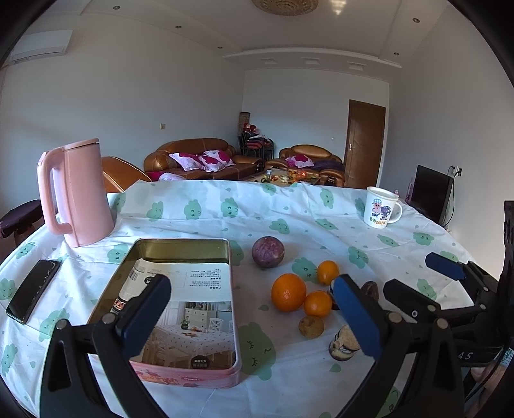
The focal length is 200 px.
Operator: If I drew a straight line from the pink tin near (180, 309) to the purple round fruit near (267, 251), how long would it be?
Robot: about 14.8 centimetres
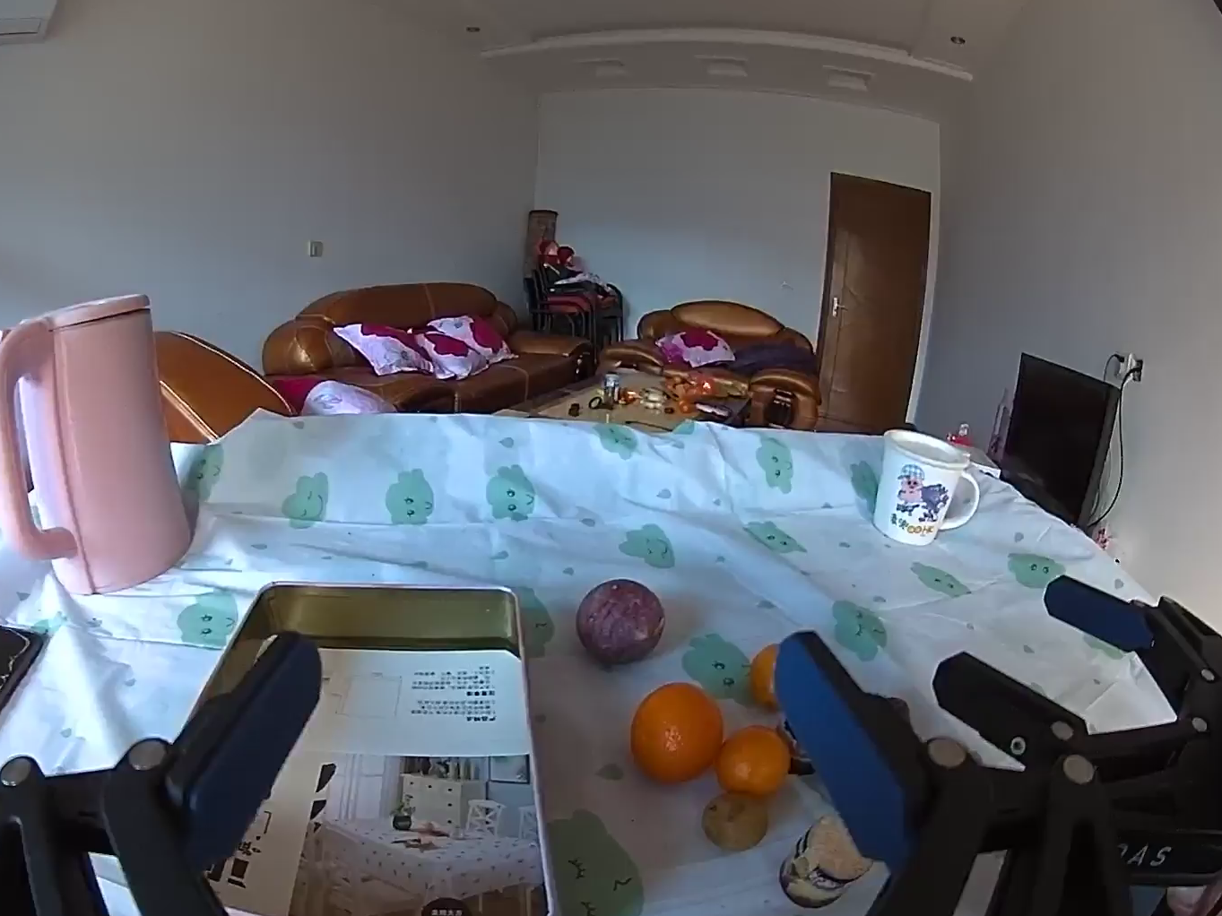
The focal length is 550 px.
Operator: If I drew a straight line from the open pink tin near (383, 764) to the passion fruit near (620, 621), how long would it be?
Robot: about 14.8 centimetres
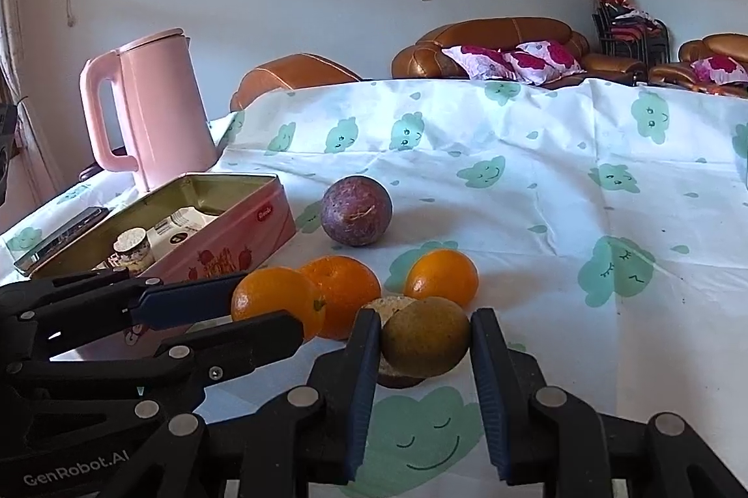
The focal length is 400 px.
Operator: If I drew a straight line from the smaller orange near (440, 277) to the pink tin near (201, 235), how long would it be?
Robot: about 15.3 centimetres
